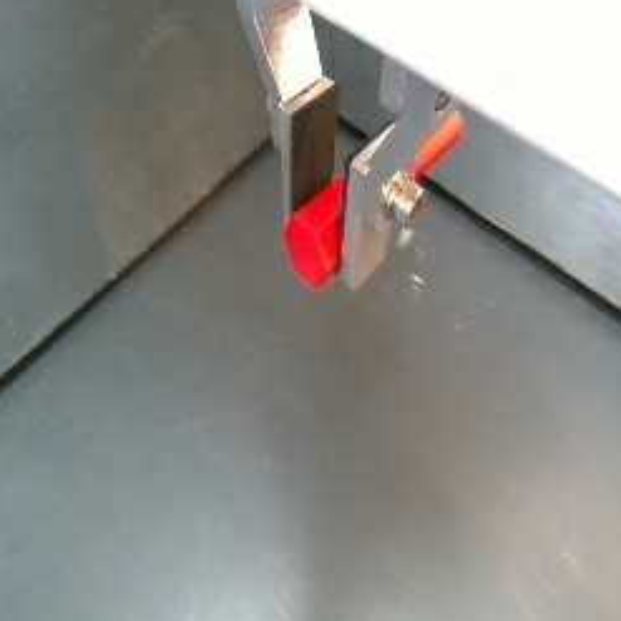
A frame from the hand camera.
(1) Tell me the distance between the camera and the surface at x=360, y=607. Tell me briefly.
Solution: It's 17.0 cm away.
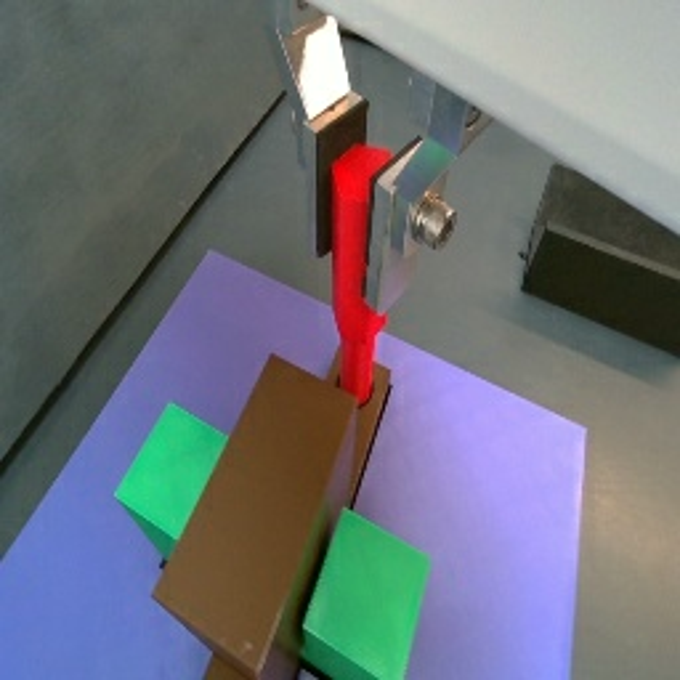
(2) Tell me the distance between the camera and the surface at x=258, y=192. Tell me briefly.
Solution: It's 37.8 cm away.
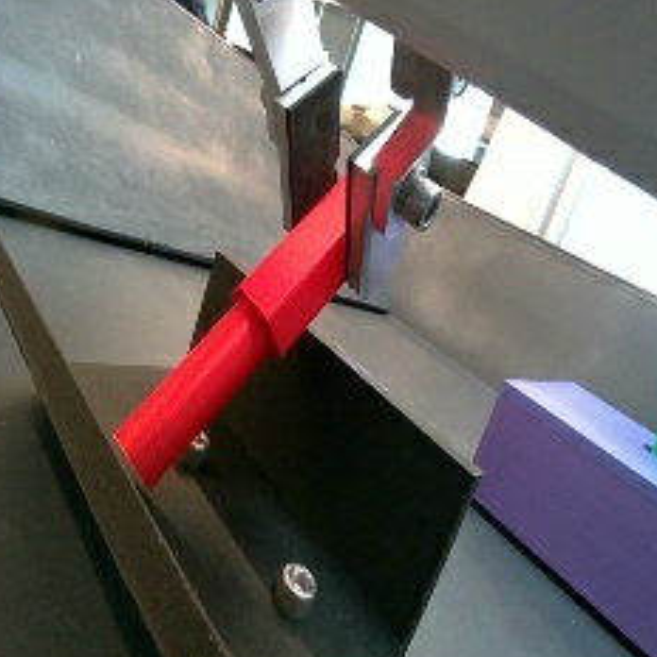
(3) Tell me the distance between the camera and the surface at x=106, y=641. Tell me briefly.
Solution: It's 9.1 cm away.
